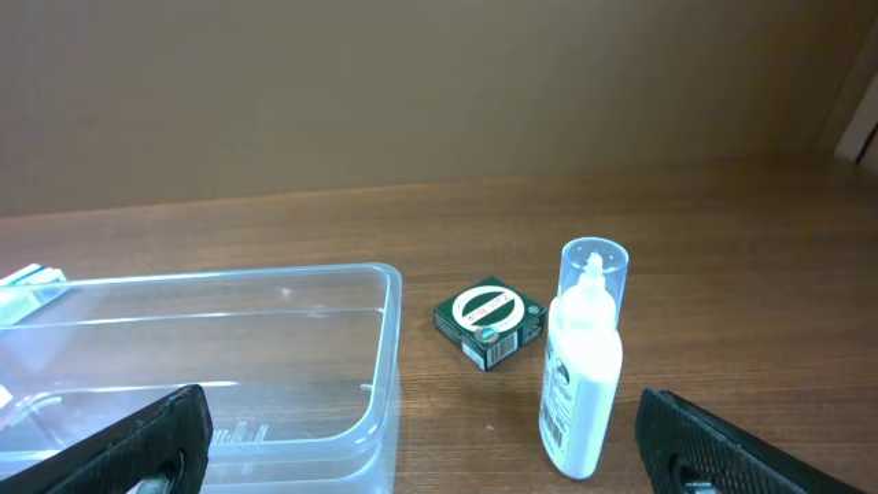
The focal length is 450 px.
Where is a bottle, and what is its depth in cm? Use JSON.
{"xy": [583, 345], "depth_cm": 21.3}
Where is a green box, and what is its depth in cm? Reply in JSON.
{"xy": [489, 317], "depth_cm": 34.1}
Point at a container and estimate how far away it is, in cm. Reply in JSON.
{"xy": [276, 335], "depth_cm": 38.2}
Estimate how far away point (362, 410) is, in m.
0.308
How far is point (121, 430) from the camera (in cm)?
7.1
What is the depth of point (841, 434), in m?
0.265
